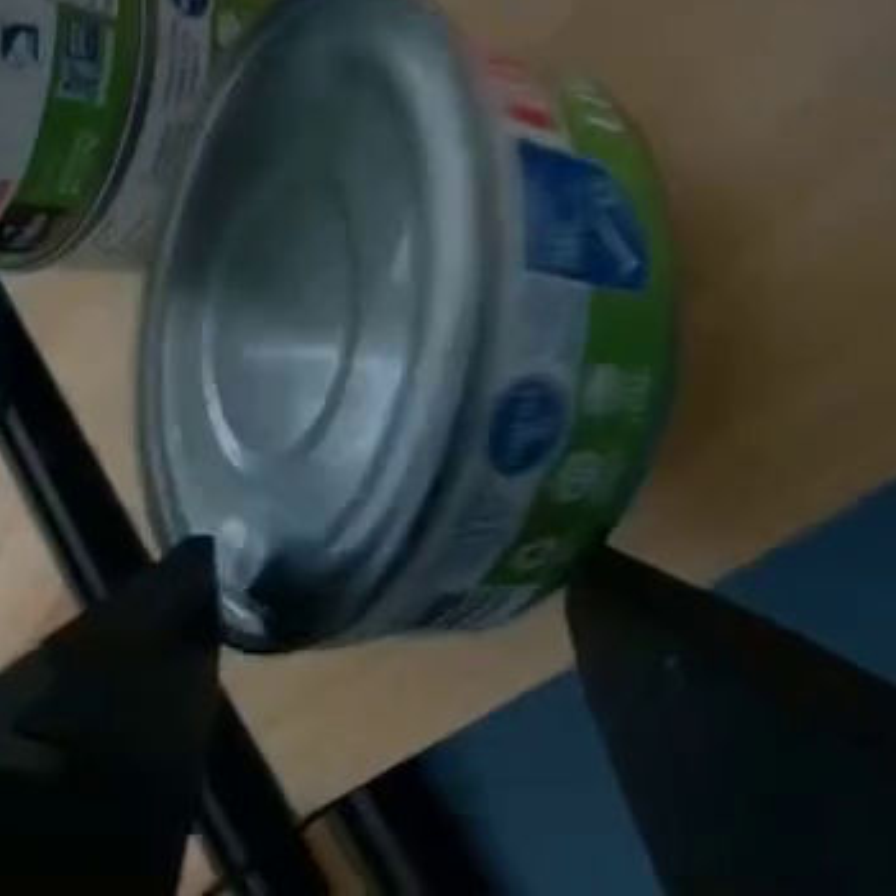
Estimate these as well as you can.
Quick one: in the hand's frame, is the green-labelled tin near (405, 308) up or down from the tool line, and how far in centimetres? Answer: up 3.9
